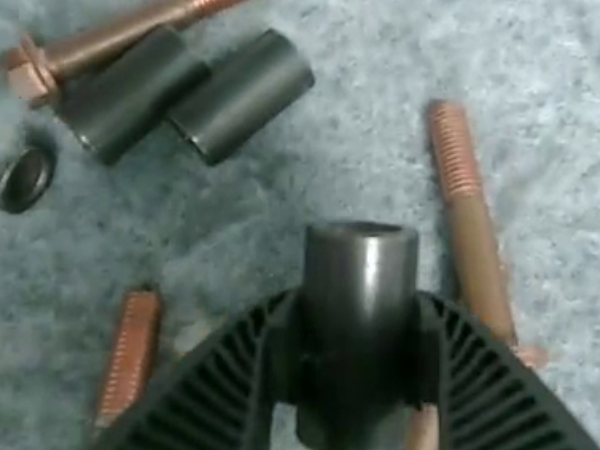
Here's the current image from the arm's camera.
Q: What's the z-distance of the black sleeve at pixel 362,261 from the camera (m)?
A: 0.115 m
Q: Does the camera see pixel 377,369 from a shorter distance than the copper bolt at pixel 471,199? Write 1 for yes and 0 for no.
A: 1
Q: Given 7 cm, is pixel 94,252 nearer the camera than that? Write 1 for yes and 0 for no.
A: 0
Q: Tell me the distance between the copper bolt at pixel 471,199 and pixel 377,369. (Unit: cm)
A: 6.2 cm
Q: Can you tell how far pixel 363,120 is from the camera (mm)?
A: 181 mm
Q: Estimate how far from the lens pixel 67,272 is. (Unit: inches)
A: 6.9 in
